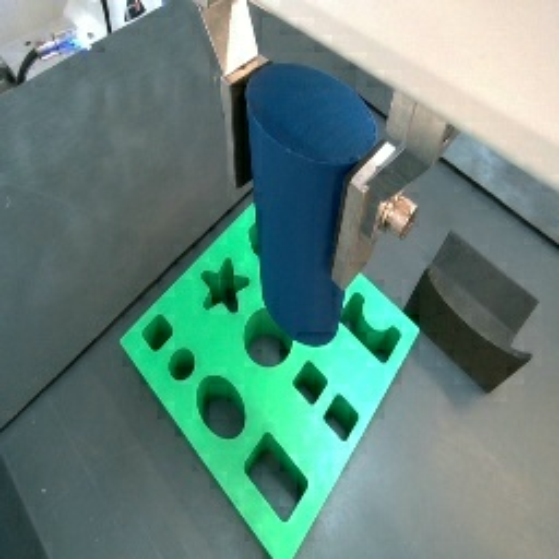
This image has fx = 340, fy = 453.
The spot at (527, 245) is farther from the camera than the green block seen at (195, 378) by 153 mm.
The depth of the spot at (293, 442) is 320 mm.
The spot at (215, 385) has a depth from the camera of 359 mm.
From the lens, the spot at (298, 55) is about 624 mm away.
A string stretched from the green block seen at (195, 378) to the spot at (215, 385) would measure 25 mm.
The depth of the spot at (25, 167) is 346 mm.
